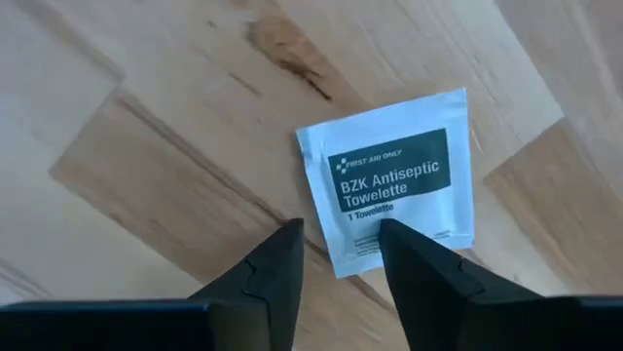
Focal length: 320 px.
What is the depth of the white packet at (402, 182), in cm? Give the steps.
Actual size ≈ 5.0 cm
Edges: (316, 203), (470, 166)
Size in pixels = √((470 − 316)² + (203 − 166)²) = 158 px
Distance = focal length × actual size ÷ size in pixels = 320 × 5.0 ÷ 158 = 10.1 cm
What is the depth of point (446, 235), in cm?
10.5
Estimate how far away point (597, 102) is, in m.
0.094
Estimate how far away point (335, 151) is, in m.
0.094
